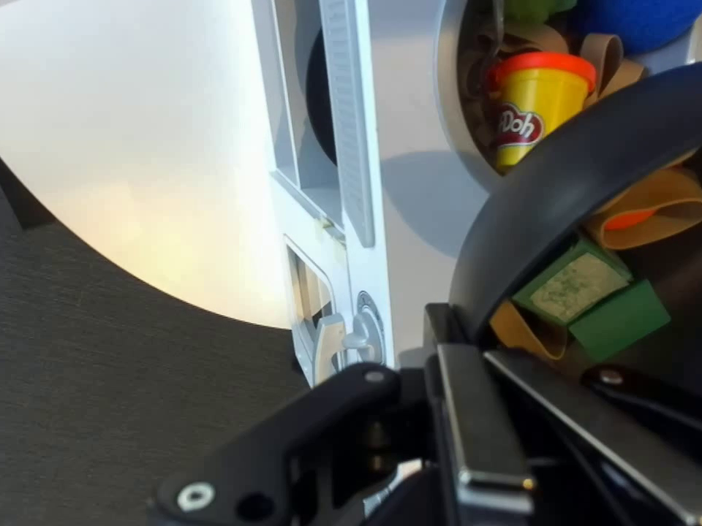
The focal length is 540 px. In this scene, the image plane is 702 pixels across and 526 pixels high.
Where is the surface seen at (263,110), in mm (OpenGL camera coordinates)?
(-106, 185, -655)

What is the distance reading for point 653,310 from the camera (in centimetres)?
18.0

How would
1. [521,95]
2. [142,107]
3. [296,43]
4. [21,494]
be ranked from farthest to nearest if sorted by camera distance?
[21,494] → [142,107] → [296,43] → [521,95]

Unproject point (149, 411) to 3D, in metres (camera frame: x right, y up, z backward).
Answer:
(-0.591, -0.438, -1.581)

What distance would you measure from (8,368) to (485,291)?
1610mm

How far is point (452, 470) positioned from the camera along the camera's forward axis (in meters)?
0.086

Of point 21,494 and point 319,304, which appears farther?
point 21,494

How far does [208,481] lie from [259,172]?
629mm

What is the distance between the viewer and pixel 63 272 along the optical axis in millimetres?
1377

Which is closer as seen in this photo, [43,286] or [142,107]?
[142,107]

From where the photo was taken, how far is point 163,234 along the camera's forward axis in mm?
675

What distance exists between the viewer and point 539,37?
0.275 metres

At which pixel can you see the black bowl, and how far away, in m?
(564,165), 0.128 m

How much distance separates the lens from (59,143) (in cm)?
60.8

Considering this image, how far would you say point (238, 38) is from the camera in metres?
0.622

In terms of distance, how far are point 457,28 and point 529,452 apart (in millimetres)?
199

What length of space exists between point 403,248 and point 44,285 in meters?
1.365

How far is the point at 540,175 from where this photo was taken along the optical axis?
134mm

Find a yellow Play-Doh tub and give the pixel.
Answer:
(542, 105)
